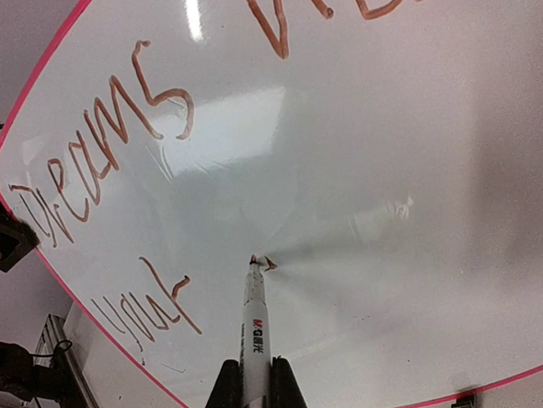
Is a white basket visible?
Nope

How much distance separates the camera from the marker at [254, 331]? Round it. Reply in plain English.
4 in.

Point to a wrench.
I can't tell, because I don't see any wrench.

